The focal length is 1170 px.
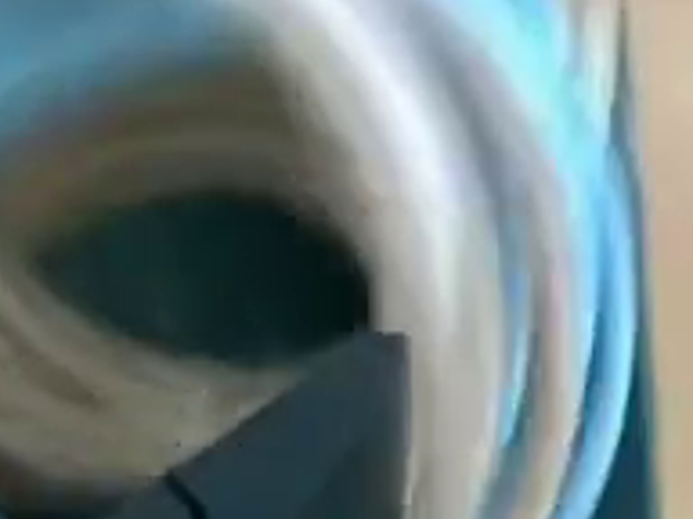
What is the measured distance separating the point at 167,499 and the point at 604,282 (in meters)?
0.120

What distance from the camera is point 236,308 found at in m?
0.222

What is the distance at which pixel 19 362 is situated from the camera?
0.665 ft

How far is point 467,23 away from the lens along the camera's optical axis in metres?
0.170

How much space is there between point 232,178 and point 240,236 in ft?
0.042

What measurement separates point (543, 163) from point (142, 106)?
2.62 inches

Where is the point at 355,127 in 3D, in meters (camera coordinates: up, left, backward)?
(0.019, -0.002, -0.167)

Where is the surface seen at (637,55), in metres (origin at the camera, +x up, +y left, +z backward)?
(0.055, -0.079, -0.307)

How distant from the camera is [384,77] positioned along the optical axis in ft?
0.545

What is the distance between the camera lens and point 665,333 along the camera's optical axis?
0.309 meters

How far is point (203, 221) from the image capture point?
0.220 m

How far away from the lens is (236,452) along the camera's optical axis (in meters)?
0.082

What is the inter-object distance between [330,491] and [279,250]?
0.148 meters

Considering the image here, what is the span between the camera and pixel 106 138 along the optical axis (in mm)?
199

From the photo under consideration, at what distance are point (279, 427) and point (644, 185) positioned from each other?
238 millimetres

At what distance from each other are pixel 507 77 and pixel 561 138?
12 mm

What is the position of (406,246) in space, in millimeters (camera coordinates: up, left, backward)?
(2, -9, -168)

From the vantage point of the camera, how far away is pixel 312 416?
8.8cm
